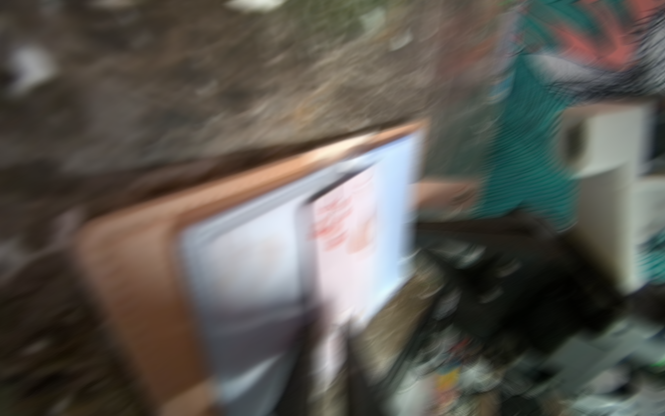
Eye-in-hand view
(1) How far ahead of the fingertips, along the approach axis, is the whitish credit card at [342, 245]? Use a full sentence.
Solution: The whitish credit card at [342, 245] lies ahead of the gripper tips, along the gripper axis, by 0.016 m.
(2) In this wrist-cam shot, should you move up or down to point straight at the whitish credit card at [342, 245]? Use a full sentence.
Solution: For the jaws to point directly at the whitish credit card at [342, 245], the camera frame direction is up.
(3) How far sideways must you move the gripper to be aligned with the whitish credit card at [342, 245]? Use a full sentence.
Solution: To line the gripper up with the whitish credit card at [342, 245], it needs to move 0.008 m right.
